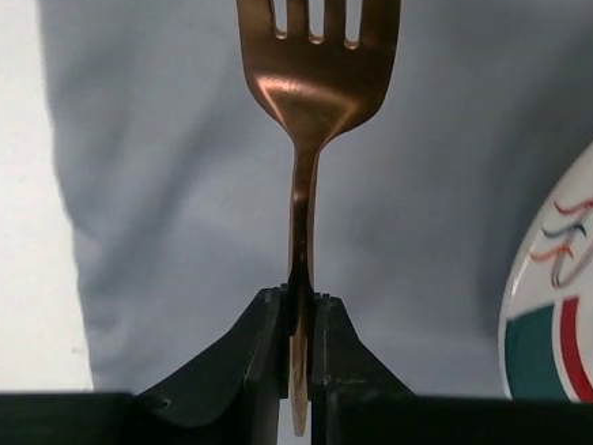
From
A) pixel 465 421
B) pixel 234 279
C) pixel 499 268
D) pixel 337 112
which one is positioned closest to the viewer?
pixel 465 421

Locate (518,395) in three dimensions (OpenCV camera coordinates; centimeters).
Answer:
(7.6, 5.9, 17.7)

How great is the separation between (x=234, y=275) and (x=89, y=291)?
71 millimetres

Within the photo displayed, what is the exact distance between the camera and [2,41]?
0.19m

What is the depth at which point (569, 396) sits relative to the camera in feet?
0.60

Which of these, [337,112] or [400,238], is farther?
[400,238]

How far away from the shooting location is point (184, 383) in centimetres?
8.4

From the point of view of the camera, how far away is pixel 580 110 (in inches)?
5.78

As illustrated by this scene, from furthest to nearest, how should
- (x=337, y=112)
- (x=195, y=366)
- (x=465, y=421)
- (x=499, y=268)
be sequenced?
(x=499, y=268) → (x=337, y=112) → (x=195, y=366) → (x=465, y=421)

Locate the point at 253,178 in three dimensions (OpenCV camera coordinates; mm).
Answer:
(-14, -15, 183)

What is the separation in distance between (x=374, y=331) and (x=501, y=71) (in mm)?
101

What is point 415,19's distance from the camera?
0.486ft

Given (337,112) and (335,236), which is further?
(335,236)

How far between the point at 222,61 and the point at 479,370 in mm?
141

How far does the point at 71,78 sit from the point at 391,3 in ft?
0.41

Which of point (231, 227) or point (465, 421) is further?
point (231, 227)

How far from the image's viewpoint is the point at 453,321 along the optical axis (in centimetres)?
18.8

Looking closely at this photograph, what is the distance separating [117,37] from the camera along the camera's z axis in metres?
0.17

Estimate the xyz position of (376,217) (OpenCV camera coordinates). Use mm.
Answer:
(27, -2, 178)

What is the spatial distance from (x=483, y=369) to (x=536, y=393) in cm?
2.1

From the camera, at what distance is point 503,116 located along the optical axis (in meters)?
0.15

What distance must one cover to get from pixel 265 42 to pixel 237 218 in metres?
0.09

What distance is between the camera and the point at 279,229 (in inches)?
7.44
